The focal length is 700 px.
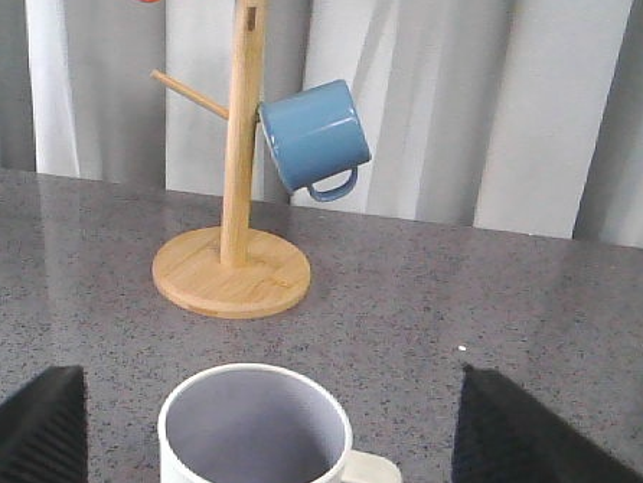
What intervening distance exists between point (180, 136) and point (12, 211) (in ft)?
0.607

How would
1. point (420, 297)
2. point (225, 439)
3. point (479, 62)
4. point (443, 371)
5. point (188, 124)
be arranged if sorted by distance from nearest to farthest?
point (225, 439) → point (443, 371) → point (420, 297) → point (479, 62) → point (188, 124)

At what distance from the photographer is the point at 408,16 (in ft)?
2.053

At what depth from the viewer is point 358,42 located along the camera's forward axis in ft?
2.107

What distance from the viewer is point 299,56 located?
0.686m

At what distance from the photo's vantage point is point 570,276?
654 mm

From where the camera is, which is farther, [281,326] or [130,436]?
[281,326]

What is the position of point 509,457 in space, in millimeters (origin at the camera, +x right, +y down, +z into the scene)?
(27, 31, 103)

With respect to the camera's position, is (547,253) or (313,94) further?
(547,253)

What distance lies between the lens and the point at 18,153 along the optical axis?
0.752m

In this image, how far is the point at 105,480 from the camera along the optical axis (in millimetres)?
388

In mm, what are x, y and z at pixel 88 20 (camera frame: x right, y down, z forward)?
(-223, -211, 670)

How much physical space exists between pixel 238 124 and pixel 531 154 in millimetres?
305

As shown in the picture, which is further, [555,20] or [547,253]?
[547,253]

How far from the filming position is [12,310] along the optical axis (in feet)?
1.687

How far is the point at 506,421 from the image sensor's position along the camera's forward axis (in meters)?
0.102

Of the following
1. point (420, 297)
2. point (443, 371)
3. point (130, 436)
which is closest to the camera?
point (130, 436)

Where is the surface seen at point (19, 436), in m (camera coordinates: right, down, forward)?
(-0.040, 0.026, 0.091)

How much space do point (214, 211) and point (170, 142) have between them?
0.335ft

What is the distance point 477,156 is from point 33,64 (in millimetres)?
443

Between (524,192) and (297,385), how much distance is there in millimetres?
439

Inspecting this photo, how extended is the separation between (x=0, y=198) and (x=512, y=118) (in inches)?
19.36

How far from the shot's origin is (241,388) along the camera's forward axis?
0.341 meters
